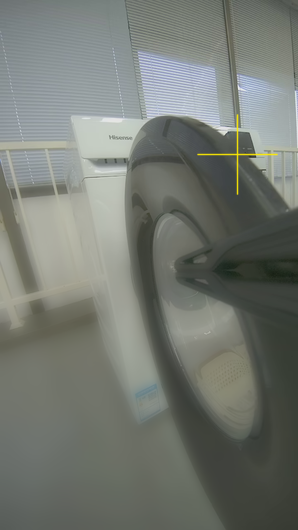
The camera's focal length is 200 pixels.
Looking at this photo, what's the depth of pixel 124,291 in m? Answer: about 0.458 m
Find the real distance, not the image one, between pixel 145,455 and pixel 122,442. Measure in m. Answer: about 0.065 m
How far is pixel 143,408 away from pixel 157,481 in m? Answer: about 0.144 m
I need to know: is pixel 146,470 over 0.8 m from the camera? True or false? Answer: false
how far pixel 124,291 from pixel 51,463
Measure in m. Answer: about 0.433 m
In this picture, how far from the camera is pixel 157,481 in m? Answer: about 0.401 m
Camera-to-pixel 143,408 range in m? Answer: about 0.516 m
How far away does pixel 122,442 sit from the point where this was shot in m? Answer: about 0.483 m
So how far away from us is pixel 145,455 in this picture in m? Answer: about 0.450 m
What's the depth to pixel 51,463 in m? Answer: about 0.436 m
